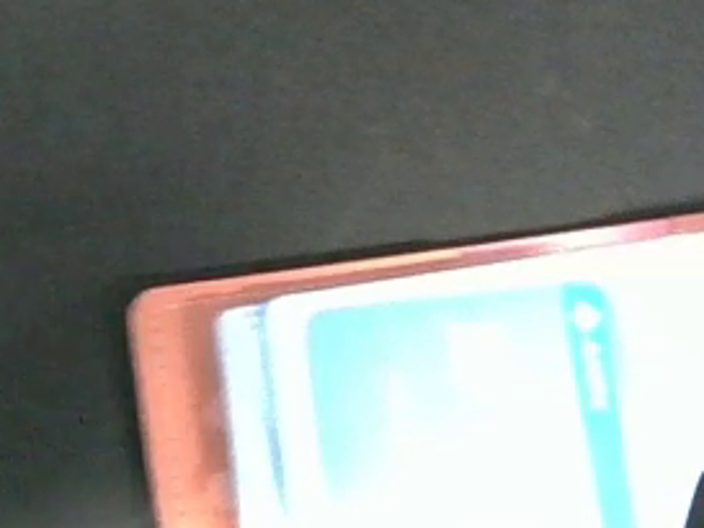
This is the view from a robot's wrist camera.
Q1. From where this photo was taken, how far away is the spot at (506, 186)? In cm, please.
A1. about 19.1cm

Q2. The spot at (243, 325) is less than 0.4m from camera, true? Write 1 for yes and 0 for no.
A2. 1

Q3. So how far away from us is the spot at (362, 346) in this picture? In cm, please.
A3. about 16.9cm

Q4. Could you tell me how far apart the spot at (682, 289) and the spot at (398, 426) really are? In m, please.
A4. about 0.058m

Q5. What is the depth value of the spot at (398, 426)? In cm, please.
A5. about 17.0cm

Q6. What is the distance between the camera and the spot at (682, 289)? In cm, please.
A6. about 18.8cm

